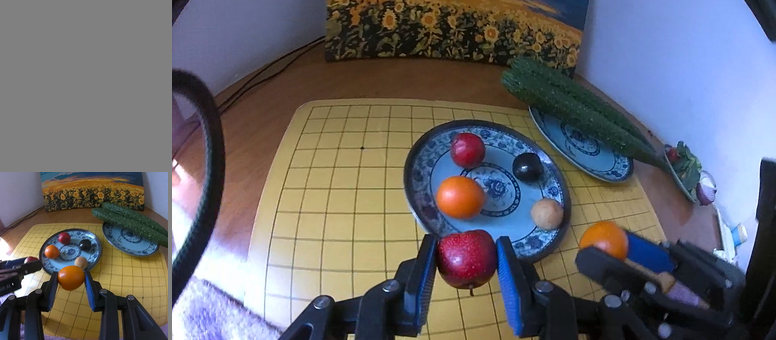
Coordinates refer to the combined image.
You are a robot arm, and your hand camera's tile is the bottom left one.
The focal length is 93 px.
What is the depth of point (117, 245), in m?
0.192
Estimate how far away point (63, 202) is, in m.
0.392
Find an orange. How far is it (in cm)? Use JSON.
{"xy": [71, 278], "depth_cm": 10.4}
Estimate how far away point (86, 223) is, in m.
0.299
